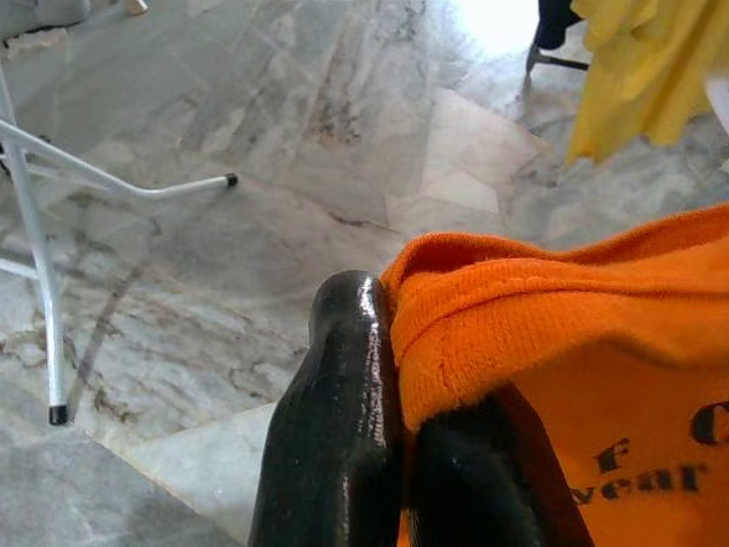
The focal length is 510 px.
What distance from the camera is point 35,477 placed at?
76.5cm

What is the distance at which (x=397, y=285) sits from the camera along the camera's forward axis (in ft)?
0.278

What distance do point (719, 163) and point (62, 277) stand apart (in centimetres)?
138.6

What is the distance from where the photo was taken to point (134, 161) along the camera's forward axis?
114.9 cm

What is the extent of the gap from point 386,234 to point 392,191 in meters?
0.118

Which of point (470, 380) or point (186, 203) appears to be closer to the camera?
point (470, 380)

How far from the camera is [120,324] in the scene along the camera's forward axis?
35.74 inches

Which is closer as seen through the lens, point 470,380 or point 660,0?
point 470,380

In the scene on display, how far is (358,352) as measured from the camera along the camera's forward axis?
64 mm

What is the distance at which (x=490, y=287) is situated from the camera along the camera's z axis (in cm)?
6.3

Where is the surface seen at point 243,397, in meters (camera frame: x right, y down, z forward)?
(-0.200, 0.204, 0.824)

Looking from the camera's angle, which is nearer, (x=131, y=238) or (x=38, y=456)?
(x=38, y=456)

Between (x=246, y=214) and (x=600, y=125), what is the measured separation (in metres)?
0.695

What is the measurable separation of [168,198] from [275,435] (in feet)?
3.639

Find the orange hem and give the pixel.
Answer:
(514, 333)

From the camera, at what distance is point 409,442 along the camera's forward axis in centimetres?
6.1

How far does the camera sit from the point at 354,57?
1.354 m

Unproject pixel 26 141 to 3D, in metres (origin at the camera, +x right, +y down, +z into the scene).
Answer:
(-0.476, -0.186, 0.695)
